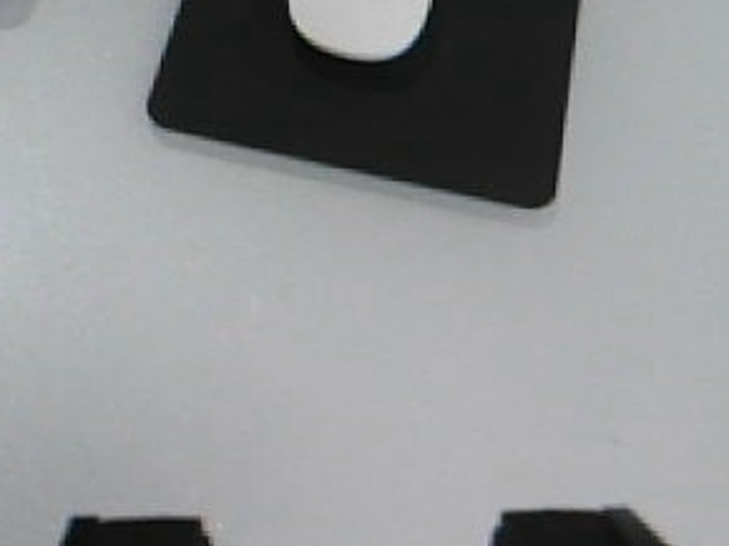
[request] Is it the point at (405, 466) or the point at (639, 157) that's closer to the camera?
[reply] the point at (405, 466)
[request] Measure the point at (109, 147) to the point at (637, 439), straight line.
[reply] 22.2 cm
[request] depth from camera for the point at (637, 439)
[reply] 44.3 cm
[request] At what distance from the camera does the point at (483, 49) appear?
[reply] 51.7 cm
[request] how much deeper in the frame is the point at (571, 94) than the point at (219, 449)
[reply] 10.1 cm
